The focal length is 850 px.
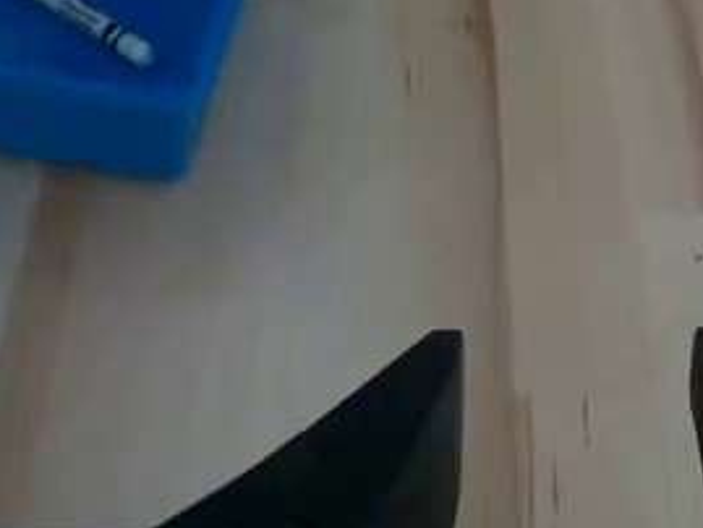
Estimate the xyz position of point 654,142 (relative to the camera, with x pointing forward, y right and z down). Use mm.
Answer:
(283, 106, -42)

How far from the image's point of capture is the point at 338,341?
0.246 meters

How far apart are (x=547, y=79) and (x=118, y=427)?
6.96 inches

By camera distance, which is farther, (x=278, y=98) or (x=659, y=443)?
(x=278, y=98)

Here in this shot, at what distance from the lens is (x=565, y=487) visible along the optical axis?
22.9 centimetres

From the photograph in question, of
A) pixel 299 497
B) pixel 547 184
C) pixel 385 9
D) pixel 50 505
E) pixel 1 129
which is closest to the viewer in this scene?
pixel 299 497

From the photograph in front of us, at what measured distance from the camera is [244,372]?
24.2 cm

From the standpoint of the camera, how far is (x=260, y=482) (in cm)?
6.9

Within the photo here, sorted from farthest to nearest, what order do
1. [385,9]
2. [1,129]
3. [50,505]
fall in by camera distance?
[385,9]
[1,129]
[50,505]

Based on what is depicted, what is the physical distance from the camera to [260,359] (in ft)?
0.798

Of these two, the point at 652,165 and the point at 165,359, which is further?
the point at 652,165

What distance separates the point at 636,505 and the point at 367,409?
172 millimetres

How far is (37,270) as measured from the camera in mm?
253

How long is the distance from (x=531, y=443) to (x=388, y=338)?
5.0 cm

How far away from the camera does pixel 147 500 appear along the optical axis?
226 millimetres

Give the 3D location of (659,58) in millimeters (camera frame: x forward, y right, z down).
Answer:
(300, 115, -77)

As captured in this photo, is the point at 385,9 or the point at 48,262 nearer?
the point at 48,262

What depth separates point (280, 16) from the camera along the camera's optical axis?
0.982 feet

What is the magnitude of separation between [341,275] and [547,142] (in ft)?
0.281

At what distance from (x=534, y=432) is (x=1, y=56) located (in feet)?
0.654

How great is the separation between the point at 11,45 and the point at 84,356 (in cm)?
10.8

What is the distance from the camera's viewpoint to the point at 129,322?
24.7cm

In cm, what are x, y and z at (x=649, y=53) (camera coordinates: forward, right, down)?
(30.1, 11.2, -7.9)
